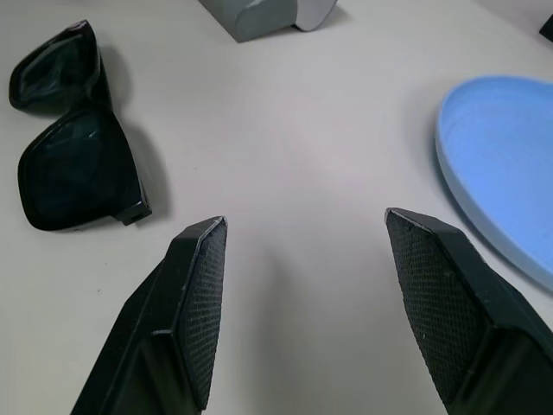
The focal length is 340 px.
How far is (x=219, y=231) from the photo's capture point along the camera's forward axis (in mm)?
93

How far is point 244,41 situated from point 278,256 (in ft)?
0.628

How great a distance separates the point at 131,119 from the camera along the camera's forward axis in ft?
0.665

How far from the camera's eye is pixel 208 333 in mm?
76

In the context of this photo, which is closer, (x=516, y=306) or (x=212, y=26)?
(x=516, y=306)

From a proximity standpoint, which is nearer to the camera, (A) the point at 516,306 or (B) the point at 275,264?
(A) the point at 516,306

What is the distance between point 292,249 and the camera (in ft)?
0.534

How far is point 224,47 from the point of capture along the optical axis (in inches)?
10.30

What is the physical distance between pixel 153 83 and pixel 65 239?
0.120 m

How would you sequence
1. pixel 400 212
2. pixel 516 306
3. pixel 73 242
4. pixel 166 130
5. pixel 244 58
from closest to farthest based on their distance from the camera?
pixel 516 306
pixel 400 212
pixel 73 242
pixel 166 130
pixel 244 58

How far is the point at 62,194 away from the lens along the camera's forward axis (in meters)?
0.157

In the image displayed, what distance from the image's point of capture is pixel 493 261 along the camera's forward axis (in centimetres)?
18.3

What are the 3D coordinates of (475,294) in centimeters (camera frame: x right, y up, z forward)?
(3.7, -1.6, 6.1)

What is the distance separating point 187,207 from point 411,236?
118 mm

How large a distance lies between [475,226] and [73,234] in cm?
21.2

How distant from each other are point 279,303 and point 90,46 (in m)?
0.183

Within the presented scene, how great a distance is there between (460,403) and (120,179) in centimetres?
15.2

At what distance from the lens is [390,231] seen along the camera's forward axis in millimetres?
101

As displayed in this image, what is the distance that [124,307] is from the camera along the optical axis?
0.065m

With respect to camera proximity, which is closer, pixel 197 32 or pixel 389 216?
pixel 389 216

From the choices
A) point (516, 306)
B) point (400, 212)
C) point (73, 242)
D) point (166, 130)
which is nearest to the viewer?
point (516, 306)

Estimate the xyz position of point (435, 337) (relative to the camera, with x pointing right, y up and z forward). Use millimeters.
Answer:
(35, -28, 72)

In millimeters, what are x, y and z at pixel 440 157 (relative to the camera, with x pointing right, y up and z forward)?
(104, 30, 210)
